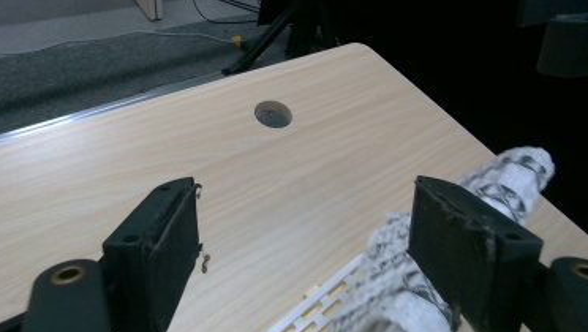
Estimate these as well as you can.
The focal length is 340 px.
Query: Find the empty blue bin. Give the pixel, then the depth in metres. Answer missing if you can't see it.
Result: missing
Query: What's the z-distance of the surface at (255, 51) from the camera in metres? Digits only.
Result: 1.377
